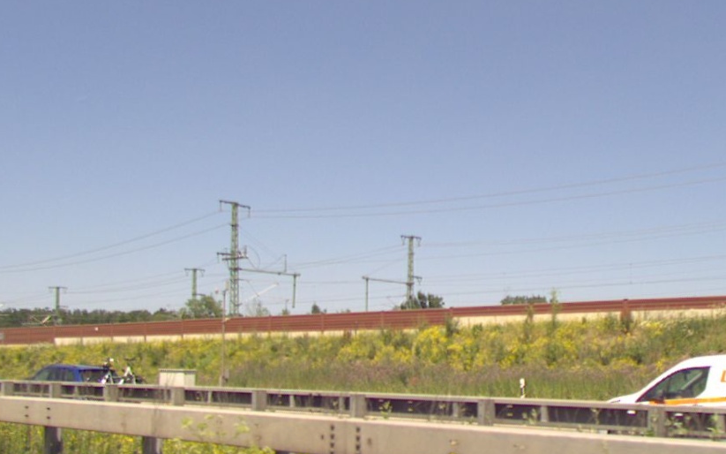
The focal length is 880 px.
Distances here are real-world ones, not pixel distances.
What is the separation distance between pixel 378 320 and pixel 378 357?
17.7ft

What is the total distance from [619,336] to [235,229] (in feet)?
155

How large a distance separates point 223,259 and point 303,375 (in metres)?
35.9

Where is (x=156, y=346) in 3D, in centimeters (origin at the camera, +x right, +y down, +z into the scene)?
(-1407, 798, 6076)

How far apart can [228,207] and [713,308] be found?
4988 cm

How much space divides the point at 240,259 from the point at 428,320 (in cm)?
3404

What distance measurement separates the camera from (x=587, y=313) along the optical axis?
127 ft

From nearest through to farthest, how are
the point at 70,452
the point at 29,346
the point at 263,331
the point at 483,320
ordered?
1. the point at 70,452
2. the point at 483,320
3. the point at 263,331
4. the point at 29,346

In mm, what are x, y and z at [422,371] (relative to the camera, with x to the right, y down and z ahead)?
(2550, 5974, 37002)

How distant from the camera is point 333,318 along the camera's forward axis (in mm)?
51059

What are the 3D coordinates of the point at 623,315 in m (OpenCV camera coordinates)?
(11.33, 3.70, 37.50)

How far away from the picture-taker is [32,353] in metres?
75.6

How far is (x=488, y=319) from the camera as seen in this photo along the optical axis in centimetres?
4279

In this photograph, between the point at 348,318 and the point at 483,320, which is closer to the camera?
the point at 483,320

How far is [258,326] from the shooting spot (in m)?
56.2

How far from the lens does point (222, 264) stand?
255 ft

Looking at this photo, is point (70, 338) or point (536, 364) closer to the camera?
point (536, 364)

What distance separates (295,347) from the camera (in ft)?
162

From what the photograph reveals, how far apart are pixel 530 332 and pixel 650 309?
5238 mm

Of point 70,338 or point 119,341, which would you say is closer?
point 119,341

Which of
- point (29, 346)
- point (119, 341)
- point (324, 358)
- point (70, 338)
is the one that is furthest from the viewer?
point (29, 346)

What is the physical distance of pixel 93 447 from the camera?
28.4 ft

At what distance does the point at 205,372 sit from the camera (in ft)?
170
